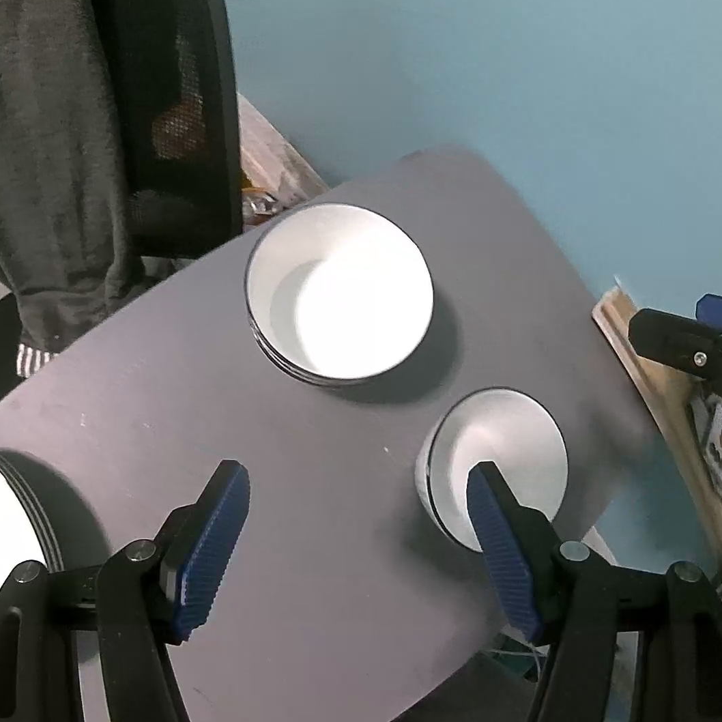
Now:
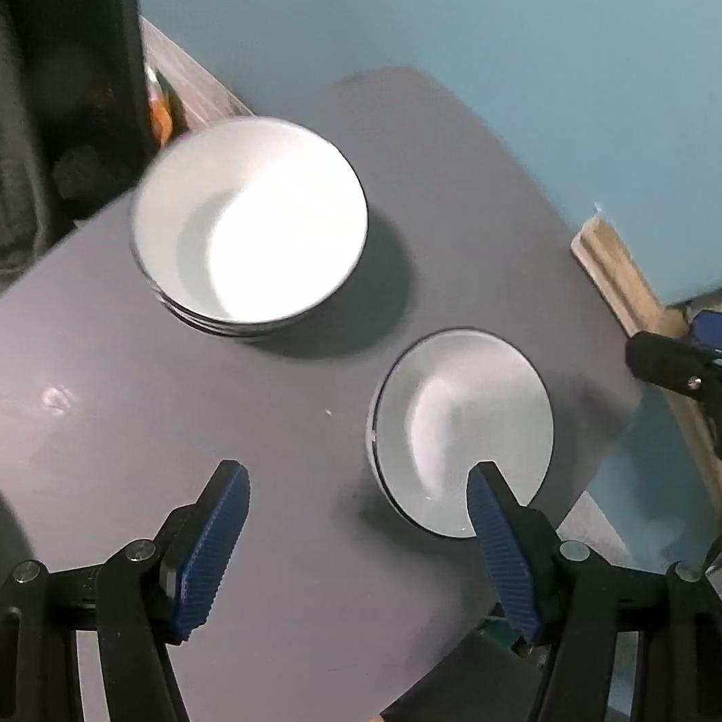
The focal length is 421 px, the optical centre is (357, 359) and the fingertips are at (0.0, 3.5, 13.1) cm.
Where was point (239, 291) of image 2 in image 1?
[325, 347]
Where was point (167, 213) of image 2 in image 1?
[266, 276]
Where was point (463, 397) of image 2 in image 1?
[499, 444]
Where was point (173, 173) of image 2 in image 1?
[273, 243]
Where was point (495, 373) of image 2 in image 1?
[524, 425]
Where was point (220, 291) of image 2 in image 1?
[306, 346]
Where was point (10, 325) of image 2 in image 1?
[107, 352]
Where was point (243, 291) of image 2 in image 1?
[329, 347]
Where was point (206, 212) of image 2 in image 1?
[296, 277]
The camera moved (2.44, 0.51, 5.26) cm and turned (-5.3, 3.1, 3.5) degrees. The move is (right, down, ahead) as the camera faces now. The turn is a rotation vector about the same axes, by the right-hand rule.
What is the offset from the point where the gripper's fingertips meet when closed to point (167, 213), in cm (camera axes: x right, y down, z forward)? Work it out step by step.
Same point in image 1: (266, 276)
Lens distortion: too large to triangulate
Depth ≈ 19.4 cm
Right of the camera ≈ -9.9 cm
Down from the camera ≈ -7.6 cm
Offset = (right, down, depth) - fingertips = (-9.9, -7.6, 19.4) - (0.0, 3.5, 13.1) = (-9.9, -11.1, 6.3) cm
Between the fingers? no
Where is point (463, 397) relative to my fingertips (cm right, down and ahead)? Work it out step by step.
Same point in image 1: (499, 444)
Lens distortion: too large to triangulate
Depth ≈ 24.8 cm
Right of the camera ≈ 6.4 cm
Down from the camera ≈ 2.3 cm
Offset = (right, down, depth) - fingertips = (6.4, 2.3, 24.8) - (0.0, 3.5, 13.1) = (6.4, -1.2, 11.7) cm
Between the fingers? no
